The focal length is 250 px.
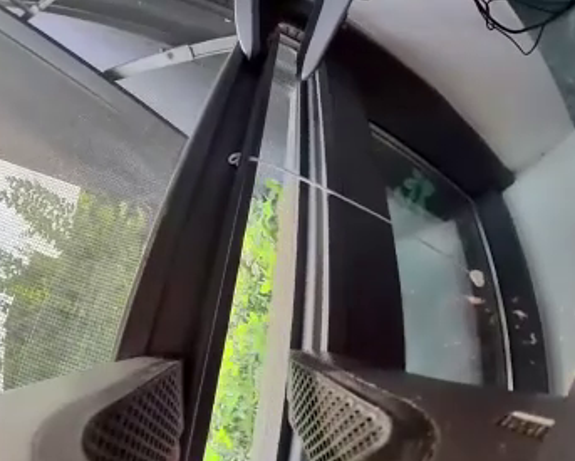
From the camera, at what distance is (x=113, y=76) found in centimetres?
38.6

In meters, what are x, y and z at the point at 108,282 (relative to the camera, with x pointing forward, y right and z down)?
(0.353, -0.297, 0.090)

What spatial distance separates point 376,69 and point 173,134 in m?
0.444

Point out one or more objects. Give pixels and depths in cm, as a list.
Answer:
- bar (212, 220): 13.0 cm

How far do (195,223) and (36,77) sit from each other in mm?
541

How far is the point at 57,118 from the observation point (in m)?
0.329

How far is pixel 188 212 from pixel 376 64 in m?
0.473

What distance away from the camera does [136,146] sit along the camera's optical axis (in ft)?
1.472

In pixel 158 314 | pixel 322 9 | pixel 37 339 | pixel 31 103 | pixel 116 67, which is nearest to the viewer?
pixel 158 314

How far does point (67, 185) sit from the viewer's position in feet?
1.094

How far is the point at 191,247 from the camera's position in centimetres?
12.0

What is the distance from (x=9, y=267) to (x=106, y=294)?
0.164 metres

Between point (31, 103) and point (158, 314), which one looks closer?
point (158, 314)

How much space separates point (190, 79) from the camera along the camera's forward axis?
431mm

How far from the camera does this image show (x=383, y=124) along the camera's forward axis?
0.535m

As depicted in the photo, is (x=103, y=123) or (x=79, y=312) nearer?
(x=79, y=312)

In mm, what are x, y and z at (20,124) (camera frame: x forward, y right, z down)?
(273, -452, -189)

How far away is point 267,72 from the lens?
0.219 meters
